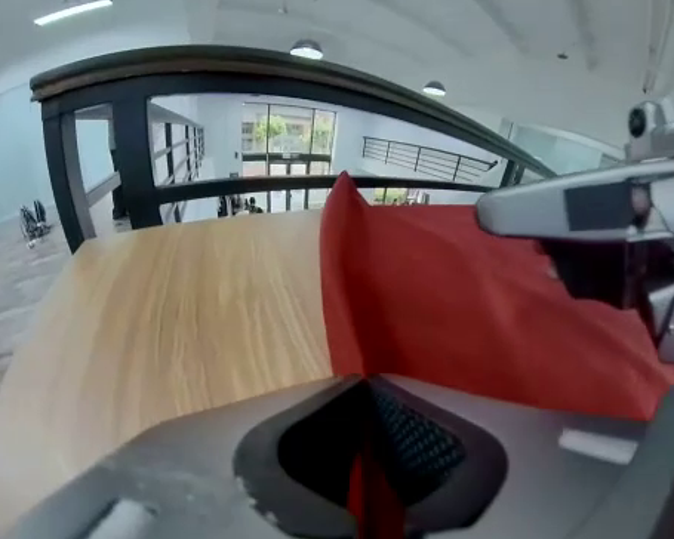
the bare table at pixel (x=172, y=322) distance from viewpoint	155 mm
camera proximity point (x=456, y=76) vs point (x=168, y=138)	Point (x=168, y=138)
point (x=248, y=270) observed depth	224 mm
point (x=538, y=166) distance from lens	1012 mm
point (x=246, y=230) distance from lens	303 mm
distance camera to point (x=507, y=213)	93 mm
point (x=486, y=157) observed depth	4578 mm
